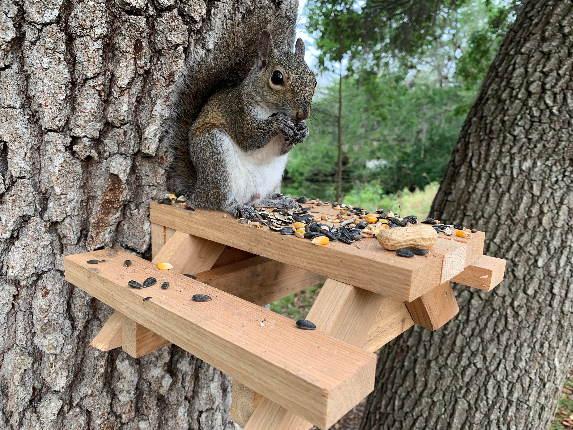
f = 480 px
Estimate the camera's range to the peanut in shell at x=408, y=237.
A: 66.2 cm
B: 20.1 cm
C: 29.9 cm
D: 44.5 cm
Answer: C: 29.9 cm
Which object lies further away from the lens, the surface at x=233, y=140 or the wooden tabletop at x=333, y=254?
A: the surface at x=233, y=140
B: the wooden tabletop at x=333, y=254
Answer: A: the surface at x=233, y=140
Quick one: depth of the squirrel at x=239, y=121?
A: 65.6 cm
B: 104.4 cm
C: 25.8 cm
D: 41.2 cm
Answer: D: 41.2 cm
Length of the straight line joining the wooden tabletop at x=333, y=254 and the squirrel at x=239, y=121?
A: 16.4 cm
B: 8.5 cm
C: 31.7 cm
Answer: A: 16.4 cm
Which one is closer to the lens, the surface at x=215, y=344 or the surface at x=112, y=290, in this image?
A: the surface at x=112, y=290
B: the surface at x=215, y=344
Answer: B: the surface at x=215, y=344
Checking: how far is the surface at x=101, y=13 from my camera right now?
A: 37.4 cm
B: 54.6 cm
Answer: A: 37.4 cm
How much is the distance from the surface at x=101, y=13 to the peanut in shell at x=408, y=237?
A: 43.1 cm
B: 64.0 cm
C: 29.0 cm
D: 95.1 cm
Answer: C: 29.0 cm
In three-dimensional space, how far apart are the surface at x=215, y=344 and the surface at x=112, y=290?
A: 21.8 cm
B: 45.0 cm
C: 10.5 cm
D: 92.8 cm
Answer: C: 10.5 cm
